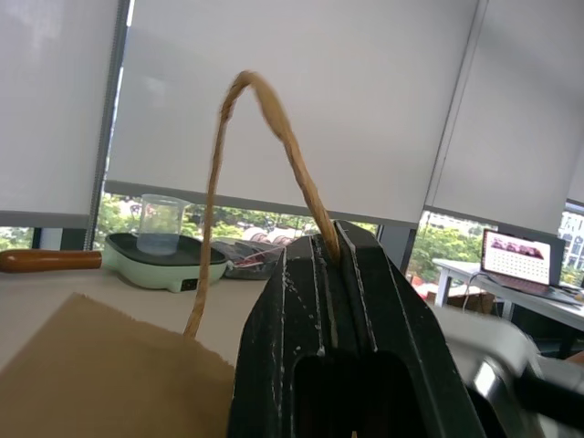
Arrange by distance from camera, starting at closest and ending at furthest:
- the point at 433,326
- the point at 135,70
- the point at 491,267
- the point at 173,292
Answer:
the point at 433,326 → the point at 173,292 → the point at 135,70 → the point at 491,267

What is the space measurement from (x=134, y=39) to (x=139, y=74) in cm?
6.6

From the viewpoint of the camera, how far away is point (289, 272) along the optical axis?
0.07 meters

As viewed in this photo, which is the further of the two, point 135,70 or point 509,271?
point 509,271

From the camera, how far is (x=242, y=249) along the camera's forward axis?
695 millimetres

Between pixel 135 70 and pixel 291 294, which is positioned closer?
pixel 291 294

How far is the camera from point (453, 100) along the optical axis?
1.37 m

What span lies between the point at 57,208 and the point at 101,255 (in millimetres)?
225

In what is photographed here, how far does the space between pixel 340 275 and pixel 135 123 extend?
795mm

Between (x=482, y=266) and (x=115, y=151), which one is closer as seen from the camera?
(x=115, y=151)

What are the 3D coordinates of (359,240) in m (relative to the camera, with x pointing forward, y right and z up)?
(0.078, 0.014, -0.005)

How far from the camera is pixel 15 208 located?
0.65 m

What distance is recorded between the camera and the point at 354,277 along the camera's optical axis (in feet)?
0.22

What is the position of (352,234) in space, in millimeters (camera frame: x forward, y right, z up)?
(81, 13, -4)

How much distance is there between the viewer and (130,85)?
0.73 metres

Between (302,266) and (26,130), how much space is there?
0.76 metres

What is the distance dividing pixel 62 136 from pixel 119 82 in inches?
6.11

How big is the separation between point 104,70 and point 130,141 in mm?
145

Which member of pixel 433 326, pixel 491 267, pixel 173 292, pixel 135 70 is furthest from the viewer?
pixel 491 267

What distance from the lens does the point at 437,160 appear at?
1.40m

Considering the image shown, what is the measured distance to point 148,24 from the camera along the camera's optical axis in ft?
2.38

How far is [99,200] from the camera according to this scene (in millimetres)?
734

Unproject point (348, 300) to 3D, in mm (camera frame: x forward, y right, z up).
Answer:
(66, 10, -15)
